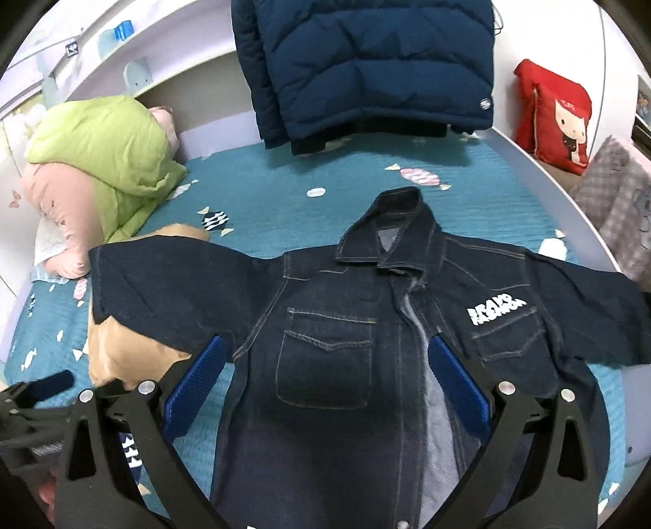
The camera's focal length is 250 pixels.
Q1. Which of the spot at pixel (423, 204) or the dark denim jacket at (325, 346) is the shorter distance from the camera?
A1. the dark denim jacket at (325, 346)

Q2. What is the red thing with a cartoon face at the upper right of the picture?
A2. A red cushion or bag

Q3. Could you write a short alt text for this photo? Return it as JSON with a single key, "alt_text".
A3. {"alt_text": "A robot gripper with blue pads reaches toward clothing spread out on a bed with a teal cover."}

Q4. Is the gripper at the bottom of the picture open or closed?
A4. The gripper is open, with its two blue-padded fingers held apart.

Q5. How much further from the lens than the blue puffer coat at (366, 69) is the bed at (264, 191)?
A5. around 19.8 centimetres

